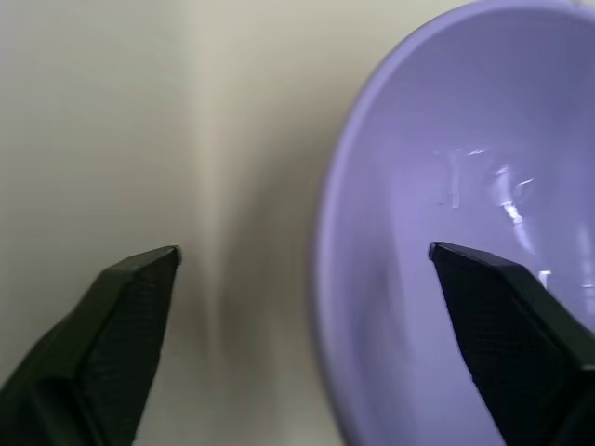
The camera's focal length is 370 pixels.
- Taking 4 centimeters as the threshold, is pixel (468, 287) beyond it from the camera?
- yes
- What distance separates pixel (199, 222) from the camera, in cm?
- roughly 11.9 centimeters
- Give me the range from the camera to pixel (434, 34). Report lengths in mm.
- roughly 77 millimeters
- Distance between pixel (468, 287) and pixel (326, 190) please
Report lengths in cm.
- roughly 4.2 centimeters
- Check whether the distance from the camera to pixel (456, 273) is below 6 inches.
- yes
